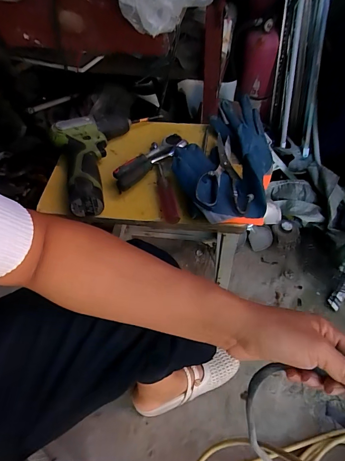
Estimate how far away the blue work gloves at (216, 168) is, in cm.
53.9
